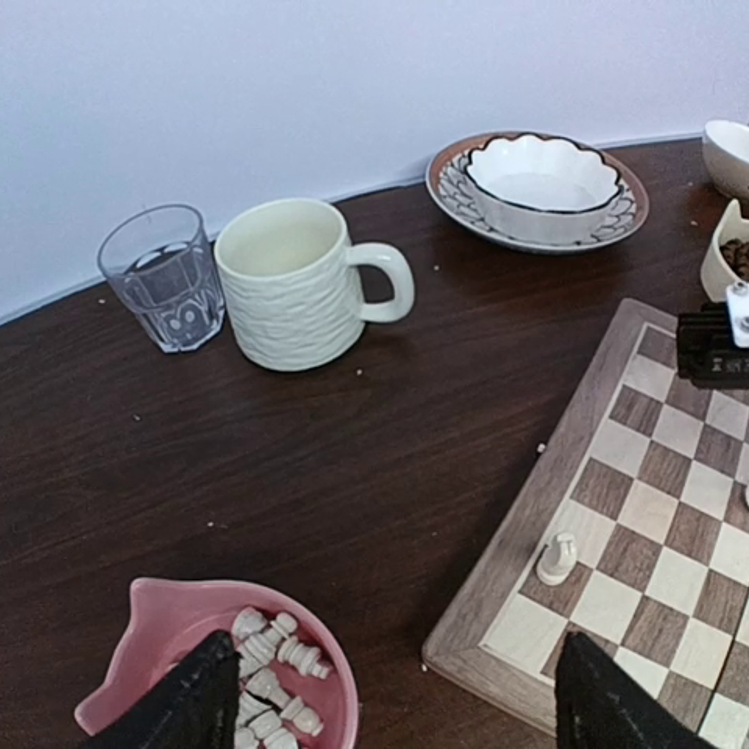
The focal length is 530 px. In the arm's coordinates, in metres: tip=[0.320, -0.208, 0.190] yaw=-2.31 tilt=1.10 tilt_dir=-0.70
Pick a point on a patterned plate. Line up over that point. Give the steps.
Patterned plate: pixel (450, 188)
Going straight down, the gripper lands at: (419, 714)
Error right in the image ≈ 0.036 m
Error up in the image ≈ 0.422 m
Image right, in the arm's axes = (cos(yaw), sin(yaw)) = (cos(-2.31), sin(-2.31)) = (-0.674, -0.739)
Image up, in the arm's axes = (-sin(yaw), cos(yaw)) = (0.739, -0.674)
Move = error right × image right + error up × image up = 0.036 × (-0.674, -0.739) + 0.422 × (0.739, -0.674) = (0.288, -0.311) m
Goal = tip + move = (0.320, -0.208) + (0.288, -0.311) = (0.608, -0.519) m
Distance to move = √(0.288² + (-0.311)²) = 0.424 m
Lined up to begin with (within 0.02 m)? 0.424 ≥ 0.02, so no
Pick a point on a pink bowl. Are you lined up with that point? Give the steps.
Pink bowl: pixel (172, 612)
Going straight down, the gripper lands at: (419, 714)
Error right in the image ≈ -0.127 m
Error up in the image ≈ 0.041 m
Image right, in the arm's axes = (cos(yaw), sin(yaw)) = (cos(-2.31), sin(-2.31)) = (-0.674, -0.739)
Image up, in the arm's axes = (-sin(yaw), cos(yaw)) = (0.739, -0.674)
Move = error right × image right + error up × image up = -0.127 × (-0.674, -0.739) + 0.041 × (0.739, -0.674) = (0.116, 0.066) m
Goal = tip + move = (0.320, -0.208) + (0.116, 0.066) = (0.436, -0.142) m
Distance to move = √(0.116² + 0.066²) = 0.133 m
Lined up (within 0.02 m)? 0.133 ≥ 0.02, so no
